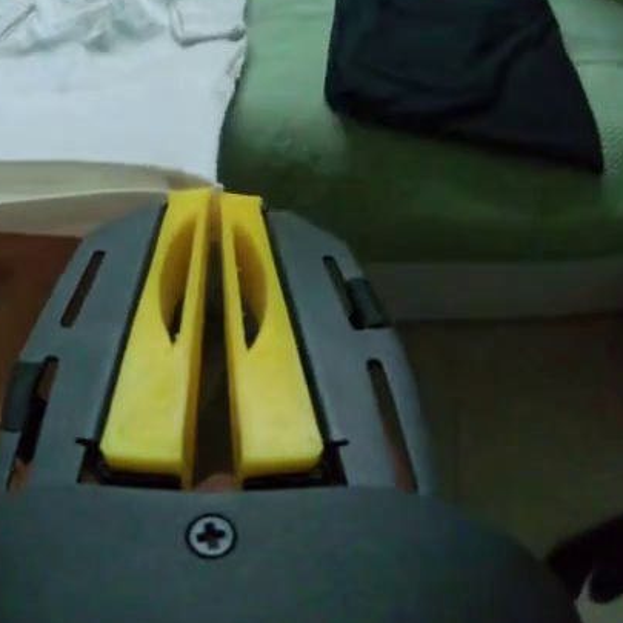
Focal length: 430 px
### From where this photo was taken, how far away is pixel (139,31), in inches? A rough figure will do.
18 inches

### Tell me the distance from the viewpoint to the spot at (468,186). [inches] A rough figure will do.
16 inches

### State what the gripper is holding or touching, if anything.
Unclear; its tips are at the pale cloth's edge

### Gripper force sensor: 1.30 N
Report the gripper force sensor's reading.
The gripper force sensor reads 1.30 N.

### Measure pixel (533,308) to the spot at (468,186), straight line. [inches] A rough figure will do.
21 inches

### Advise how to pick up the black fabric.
Pinch an edge and lift gently

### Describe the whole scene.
A grey gripper with two yellow fingers points toward a pale cloth at the upper left. To the right is a green padded surface, like a seat, with a black piece of fabric lying on it. The lower right is dim, with a dark floor and a dark object at the edge.

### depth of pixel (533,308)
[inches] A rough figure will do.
33 inches

